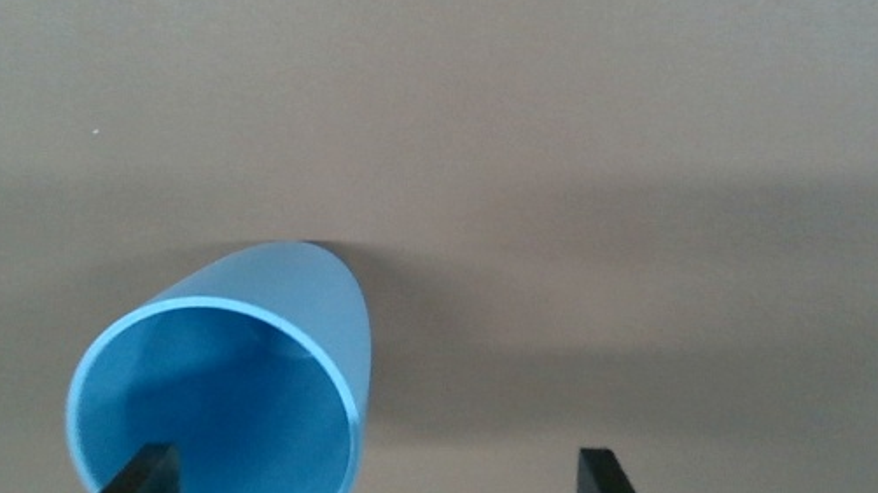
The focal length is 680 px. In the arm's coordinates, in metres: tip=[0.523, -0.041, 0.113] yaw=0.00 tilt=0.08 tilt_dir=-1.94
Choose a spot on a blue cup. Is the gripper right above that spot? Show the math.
Blue cup: pixel (240, 368)
Going straight down, the gripper lands at: (408, 309)
Gap right in the image ~ -0.066 m
Gap up in the image ~ -0.018 m
Image right, in the arm's axes = (cos(yaw), sin(yaw)) = (cos(0.00), sin(0.00)) = (1.000, 0.000)
Image up, in the arm's axes = (-sin(yaw), cos(yaw)) = (0.000, 1.000)
Move = gap right * image right + gap up * image up = -0.066 * (1.000, 0.000) + (-0.018) * (0.000, 1.000) = (-0.066, -0.018) m
Target = tip + move = (0.523, -0.041) + (-0.066, -0.018) = (0.457, -0.059) m
Distance to move = sqrt((-0.066)**2 + (-0.018)**2) = 0.068 m
Lined up (within 0.02 m)? 0.068 >= 0.02, so no
